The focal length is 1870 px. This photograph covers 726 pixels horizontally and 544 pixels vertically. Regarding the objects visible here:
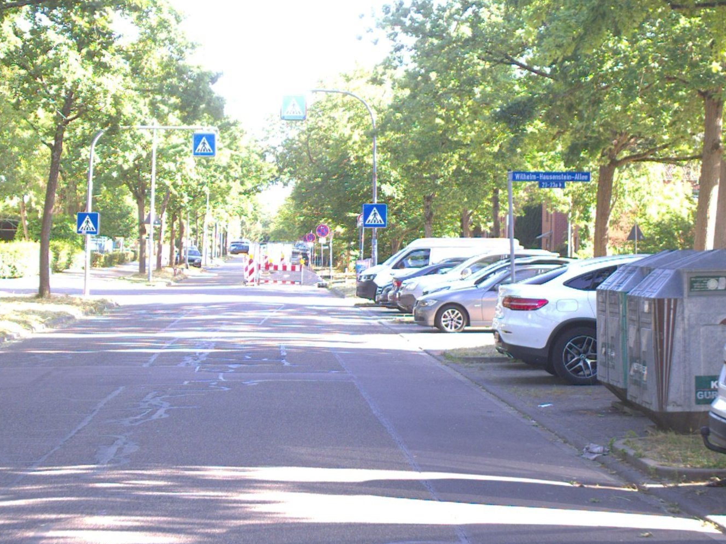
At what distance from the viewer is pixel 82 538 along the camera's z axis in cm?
992

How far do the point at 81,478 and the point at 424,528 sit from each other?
303 centimetres

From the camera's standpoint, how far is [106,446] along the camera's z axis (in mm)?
14890

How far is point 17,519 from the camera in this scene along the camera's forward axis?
10.8 metres

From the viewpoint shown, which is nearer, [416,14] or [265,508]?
[265,508]

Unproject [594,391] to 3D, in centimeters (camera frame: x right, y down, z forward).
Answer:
(269, 138, 2187)

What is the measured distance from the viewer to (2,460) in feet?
46.3

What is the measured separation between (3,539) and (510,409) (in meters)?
10.5

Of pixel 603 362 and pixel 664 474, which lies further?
pixel 603 362

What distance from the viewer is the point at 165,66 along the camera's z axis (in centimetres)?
5245

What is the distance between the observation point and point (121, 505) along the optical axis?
11.3 meters

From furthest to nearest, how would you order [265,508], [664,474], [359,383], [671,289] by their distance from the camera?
[359,383]
[671,289]
[664,474]
[265,508]

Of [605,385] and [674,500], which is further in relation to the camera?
[605,385]

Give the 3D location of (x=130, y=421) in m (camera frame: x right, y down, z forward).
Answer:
(-2.14, 1.37, 17.14)

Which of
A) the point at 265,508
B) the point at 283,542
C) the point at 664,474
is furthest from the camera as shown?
the point at 664,474

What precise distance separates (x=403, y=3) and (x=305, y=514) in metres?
44.3

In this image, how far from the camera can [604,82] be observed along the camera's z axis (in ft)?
134

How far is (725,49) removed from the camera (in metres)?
38.2

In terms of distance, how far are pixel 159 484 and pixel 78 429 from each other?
4.30 meters

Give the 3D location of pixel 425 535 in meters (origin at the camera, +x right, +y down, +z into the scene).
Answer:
(0.34, 1.45, 10.36)

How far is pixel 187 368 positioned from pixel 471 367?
173 inches

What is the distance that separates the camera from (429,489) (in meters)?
12.5

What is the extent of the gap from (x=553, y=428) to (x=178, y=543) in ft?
28.0
